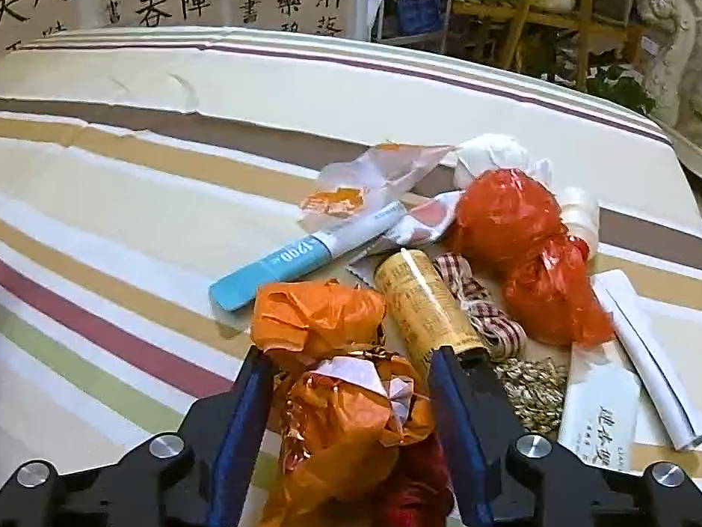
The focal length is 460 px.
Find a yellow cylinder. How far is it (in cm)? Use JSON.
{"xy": [427, 309], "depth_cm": 15.9}
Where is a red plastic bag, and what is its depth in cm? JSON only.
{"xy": [524, 242], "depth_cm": 16.6}
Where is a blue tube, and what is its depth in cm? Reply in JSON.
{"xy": [292, 257], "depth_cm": 19.1}
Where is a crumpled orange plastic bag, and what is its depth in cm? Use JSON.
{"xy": [330, 421], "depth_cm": 10.3}
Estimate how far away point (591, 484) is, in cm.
6.5
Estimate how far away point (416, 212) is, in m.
0.20
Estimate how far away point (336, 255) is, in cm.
19.6
